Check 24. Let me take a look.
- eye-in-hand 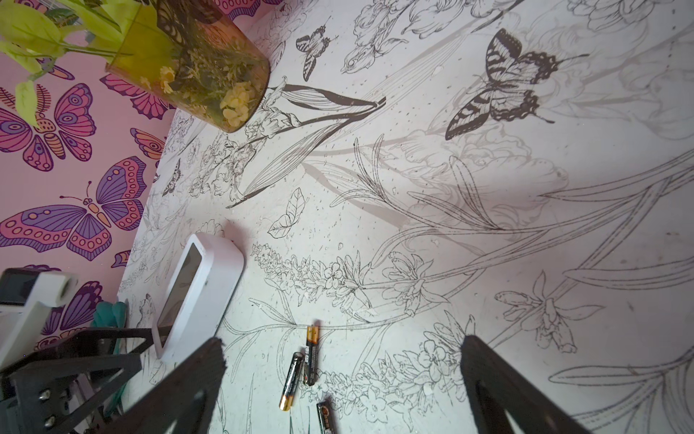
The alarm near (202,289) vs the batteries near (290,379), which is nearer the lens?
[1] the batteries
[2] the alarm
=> [1]
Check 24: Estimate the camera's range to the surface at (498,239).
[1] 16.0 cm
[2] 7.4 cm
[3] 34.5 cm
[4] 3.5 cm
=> [1]
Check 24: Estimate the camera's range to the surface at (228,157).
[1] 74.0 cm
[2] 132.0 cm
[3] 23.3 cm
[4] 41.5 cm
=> [4]
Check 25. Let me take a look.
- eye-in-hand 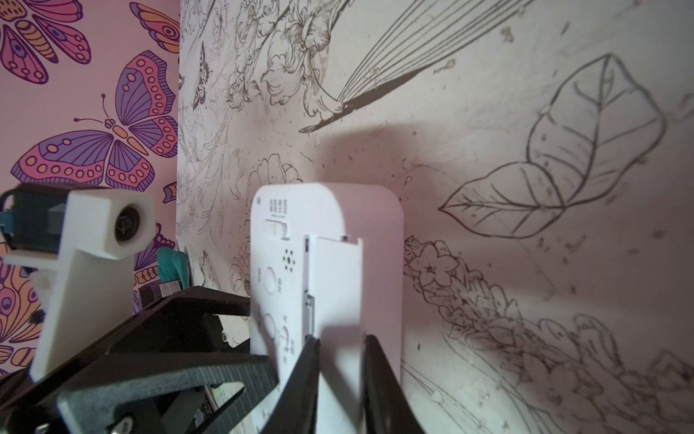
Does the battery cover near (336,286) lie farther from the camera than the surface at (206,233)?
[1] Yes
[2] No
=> [2]
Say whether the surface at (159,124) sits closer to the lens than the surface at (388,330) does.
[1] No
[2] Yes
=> [1]
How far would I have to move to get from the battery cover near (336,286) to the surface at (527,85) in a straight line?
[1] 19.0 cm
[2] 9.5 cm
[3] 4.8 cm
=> [2]
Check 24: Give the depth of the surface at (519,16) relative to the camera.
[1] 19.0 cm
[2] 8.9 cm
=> [1]
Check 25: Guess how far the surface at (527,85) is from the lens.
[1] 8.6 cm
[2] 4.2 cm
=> [1]
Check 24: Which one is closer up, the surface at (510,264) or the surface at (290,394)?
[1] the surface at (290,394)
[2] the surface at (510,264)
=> [2]
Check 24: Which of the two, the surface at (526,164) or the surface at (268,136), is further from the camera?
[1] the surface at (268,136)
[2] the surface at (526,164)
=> [1]
